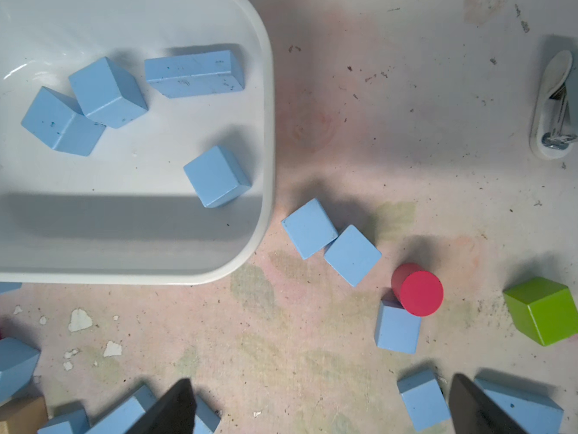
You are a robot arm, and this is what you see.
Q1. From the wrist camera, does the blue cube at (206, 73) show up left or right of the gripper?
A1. Left

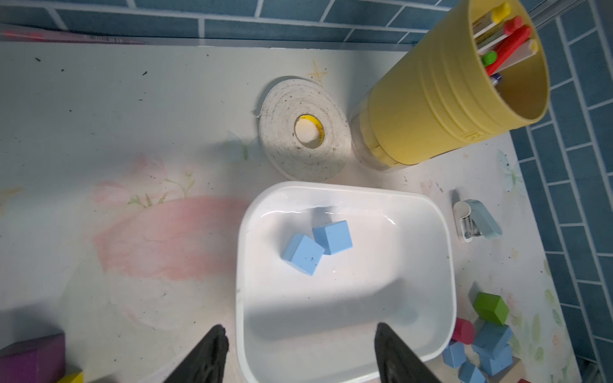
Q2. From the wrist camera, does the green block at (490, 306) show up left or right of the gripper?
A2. Right

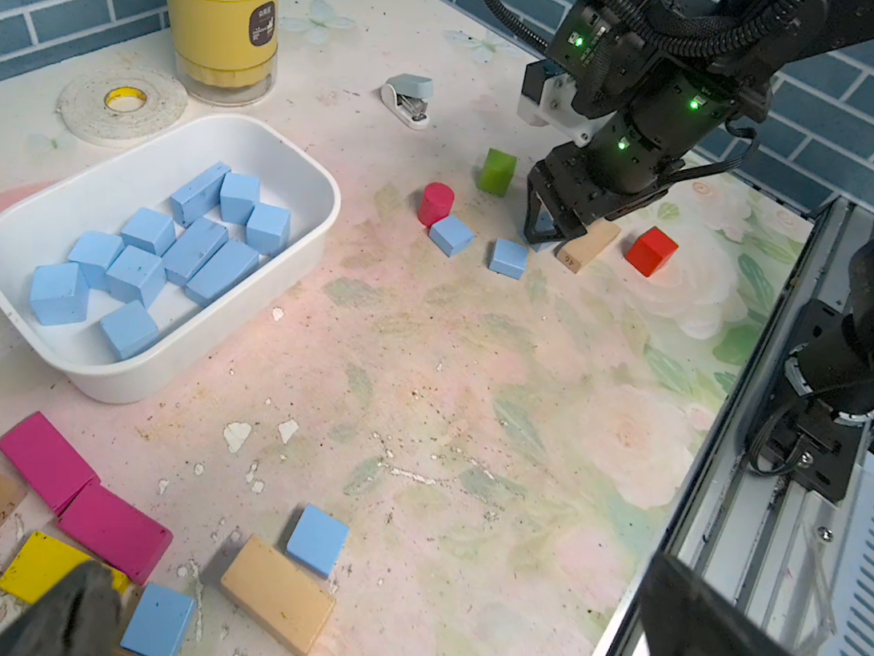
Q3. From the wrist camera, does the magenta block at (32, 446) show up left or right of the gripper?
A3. Left

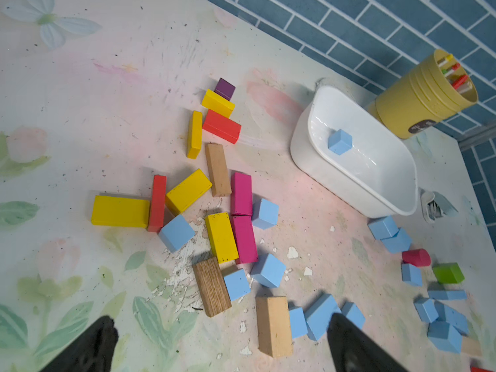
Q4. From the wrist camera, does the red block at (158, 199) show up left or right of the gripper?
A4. Left

